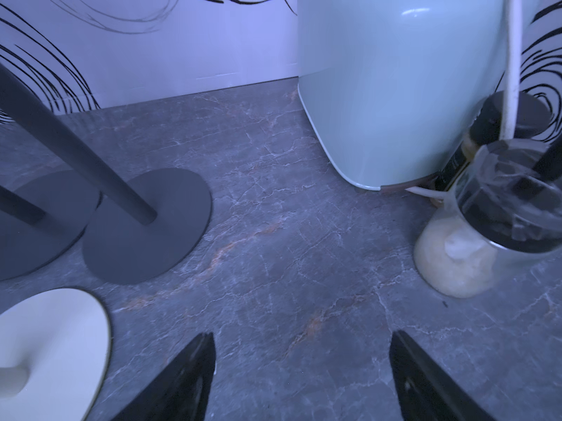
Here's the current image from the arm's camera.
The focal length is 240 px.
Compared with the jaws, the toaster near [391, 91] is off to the right.
